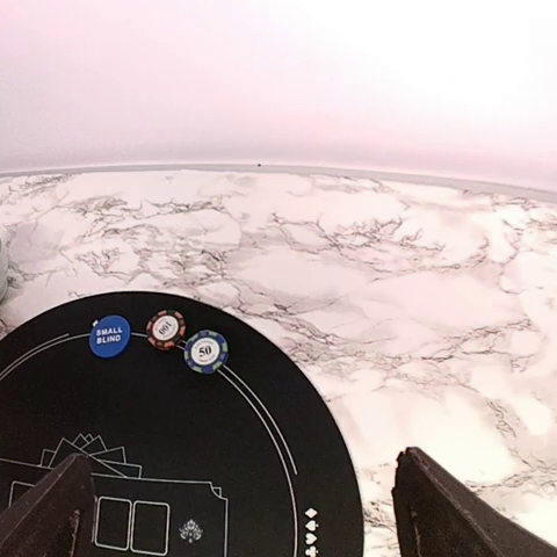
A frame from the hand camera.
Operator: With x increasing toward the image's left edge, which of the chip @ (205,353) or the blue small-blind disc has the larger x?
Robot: The blue small-blind disc
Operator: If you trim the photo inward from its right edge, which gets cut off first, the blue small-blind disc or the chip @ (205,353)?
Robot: The chip
